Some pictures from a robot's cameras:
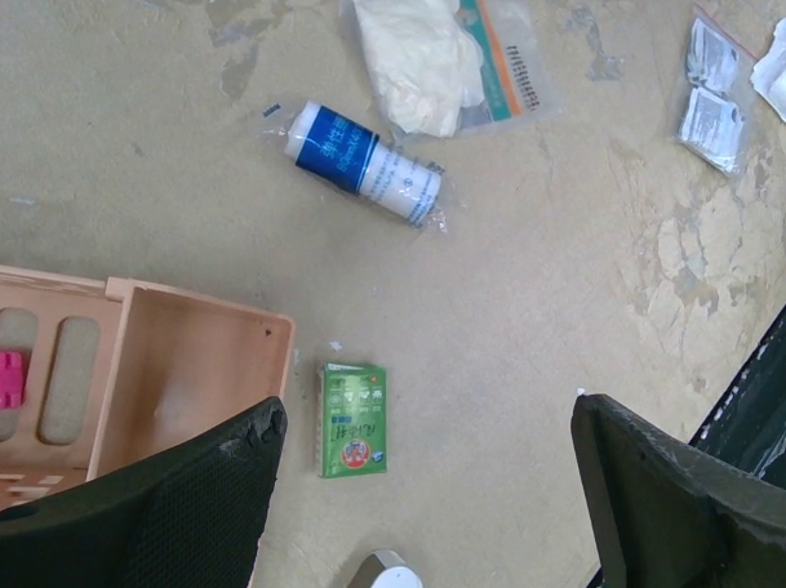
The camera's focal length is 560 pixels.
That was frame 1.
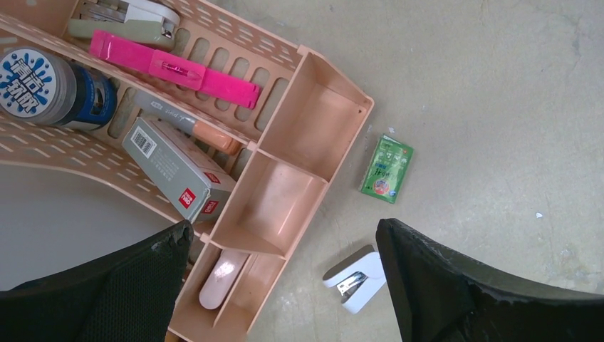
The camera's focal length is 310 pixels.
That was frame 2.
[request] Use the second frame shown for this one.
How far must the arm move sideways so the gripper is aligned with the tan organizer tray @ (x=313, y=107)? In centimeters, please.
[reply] 1.5 cm right, approximately.
